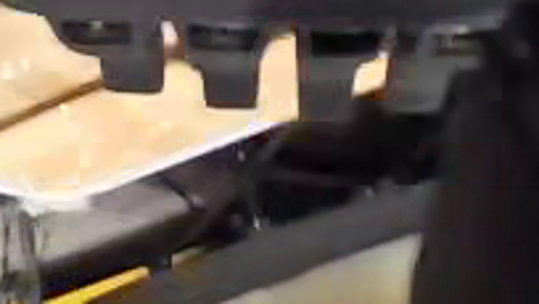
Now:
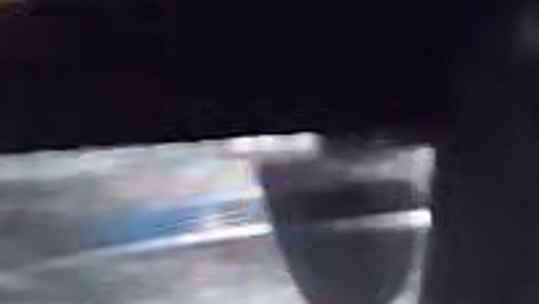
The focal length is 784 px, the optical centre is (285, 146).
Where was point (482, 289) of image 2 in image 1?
on the gripper
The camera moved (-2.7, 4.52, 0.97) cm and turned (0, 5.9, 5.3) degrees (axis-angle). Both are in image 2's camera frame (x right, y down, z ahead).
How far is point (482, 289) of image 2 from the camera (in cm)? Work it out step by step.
In image 1: it moves with the camera, so can't triangulate
Depth ≈ 6.4 cm
